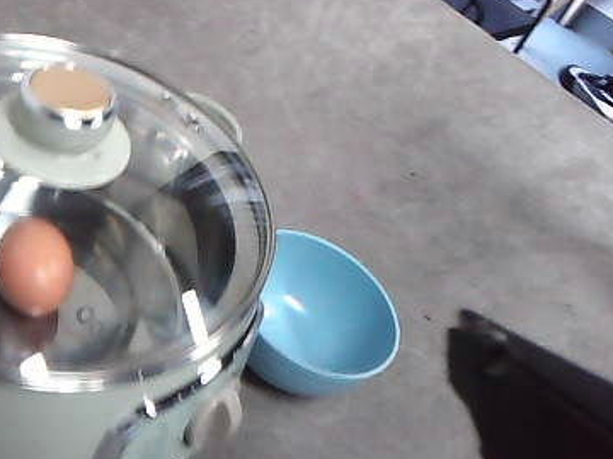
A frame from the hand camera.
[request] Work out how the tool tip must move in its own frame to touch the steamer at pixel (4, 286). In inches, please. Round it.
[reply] left 4 inches, then down 5 inches, then forward 10 inches
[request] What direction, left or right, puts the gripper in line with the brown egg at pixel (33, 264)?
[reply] left
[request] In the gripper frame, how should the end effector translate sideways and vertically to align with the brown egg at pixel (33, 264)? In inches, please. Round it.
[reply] left 3 inches, then down 4 inches
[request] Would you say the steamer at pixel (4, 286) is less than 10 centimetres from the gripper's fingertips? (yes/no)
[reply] no
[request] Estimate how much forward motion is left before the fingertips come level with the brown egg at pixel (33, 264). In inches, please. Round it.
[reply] 10 inches
